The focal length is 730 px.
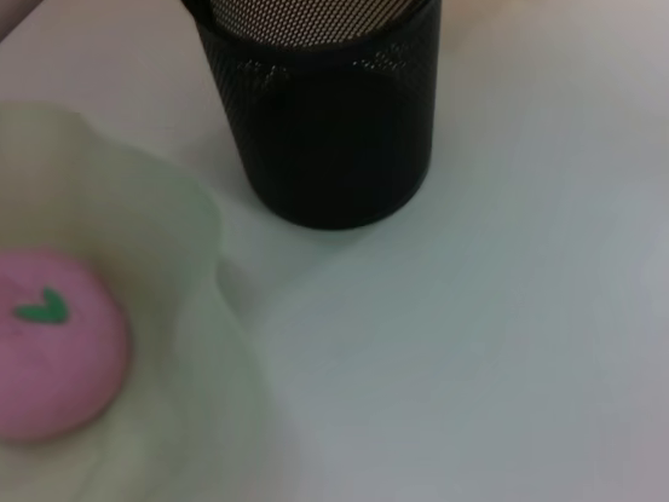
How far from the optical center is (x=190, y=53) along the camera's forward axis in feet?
1.121

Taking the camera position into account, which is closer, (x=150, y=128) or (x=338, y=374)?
(x=338, y=374)

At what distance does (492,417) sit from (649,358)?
59 mm

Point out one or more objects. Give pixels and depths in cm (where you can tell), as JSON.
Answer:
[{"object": "pale green fruit plate", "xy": [195, 236], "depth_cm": 24.4}, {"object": "pink peach", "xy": [36, 345], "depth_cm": 23.3}, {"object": "black mesh pen holder", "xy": [328, 92]}]

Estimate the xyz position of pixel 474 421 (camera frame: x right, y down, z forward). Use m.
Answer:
(0.048, 0.058, 0.252)

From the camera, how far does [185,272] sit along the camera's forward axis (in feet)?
0.811

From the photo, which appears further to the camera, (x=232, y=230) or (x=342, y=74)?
(x=232, y=230)

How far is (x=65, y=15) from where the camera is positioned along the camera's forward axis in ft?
1.175

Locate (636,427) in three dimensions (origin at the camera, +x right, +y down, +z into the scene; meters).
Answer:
(0.101, 0.059, 0.247)

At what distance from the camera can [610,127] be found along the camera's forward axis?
30.5 centimetres

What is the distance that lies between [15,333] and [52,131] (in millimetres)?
73

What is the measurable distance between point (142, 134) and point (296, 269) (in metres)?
0.097

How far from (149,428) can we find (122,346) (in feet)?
0.097

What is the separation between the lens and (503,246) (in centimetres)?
28.3

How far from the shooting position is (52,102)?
1.093 ft

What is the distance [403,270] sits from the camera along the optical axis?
11.07 inches

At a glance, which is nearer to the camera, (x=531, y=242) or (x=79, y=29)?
(x=531, y=242)

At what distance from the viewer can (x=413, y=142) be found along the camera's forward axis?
10.44 inches
